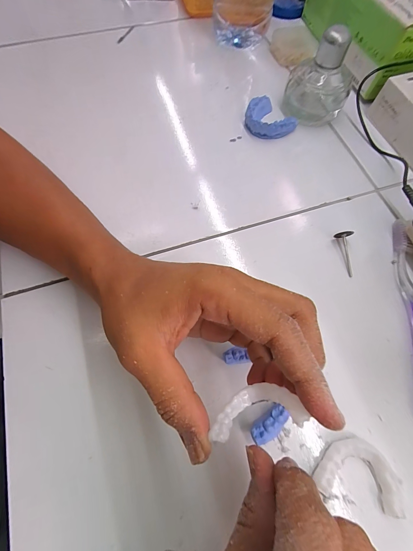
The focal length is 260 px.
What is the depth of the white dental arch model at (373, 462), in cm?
18.8
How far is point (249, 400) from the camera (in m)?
0.140
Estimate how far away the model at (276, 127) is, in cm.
32.4
